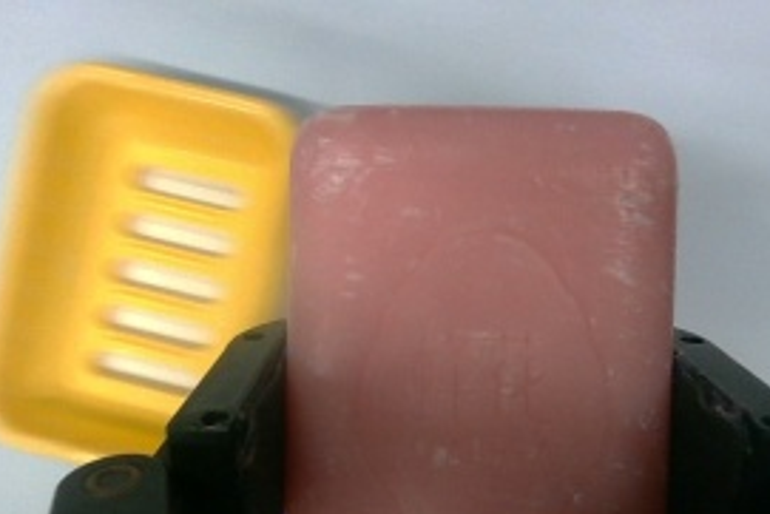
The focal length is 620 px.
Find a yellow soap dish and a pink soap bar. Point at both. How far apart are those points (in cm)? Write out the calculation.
Yellow soap dish: pixel (137, 274), depth ≈ 22.6 cm
Pink soap bar: pixel (484, 217), depth ≈ 7.0 cm
Difference across the image ≈ 10.7 cm
Depth difference = 22.6 - 7.0 = 15.6 cm
Total distance = √(difference across the image² + depth difference²) = √(10.7² + 15.6²) = 18.9 cm
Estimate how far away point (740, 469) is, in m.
0.07
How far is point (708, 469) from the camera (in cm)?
7.2
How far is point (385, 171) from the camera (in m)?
0.07
